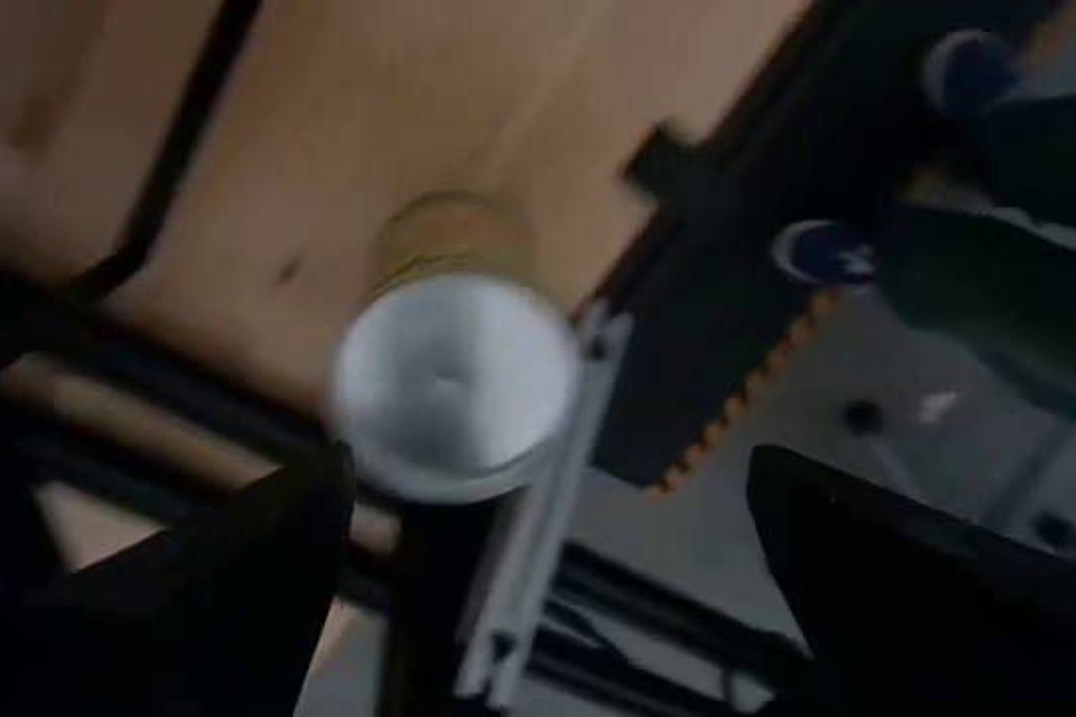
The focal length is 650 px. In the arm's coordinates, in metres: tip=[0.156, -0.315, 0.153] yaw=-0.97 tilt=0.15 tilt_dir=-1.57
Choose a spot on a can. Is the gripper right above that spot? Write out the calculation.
Can: at (457, 355)
Going straight down, the gripper lands at: (512, 331)
Error right in the image ≈ -0.015 m
Error up in the image ≈ -0.006 m
Image right, in the arm's axes = (cos(yaw), sin(yaw)) = (cos(-0.97), sin(-0.97)) = (0.565, -0.825)
Image up, in the arm's axes = (-sin(yaw), cos(yaw)) = (0.825, 0.565)
Move = error right · image right + error up · image up = -0.015 · (0.565, -0.825) + (-0.006) · (0.825, 0.565) = (-0.013, 0.009) m
New position = tip + move = (0.156, -0.315) + (-0.013, 0.009) = (0.143, -0.306) m
Distance to move = √((-0.013)² + 0.009²) = 0.016 m
Lined up (within 0.02 m)? 0.016 < 0.02, so yes
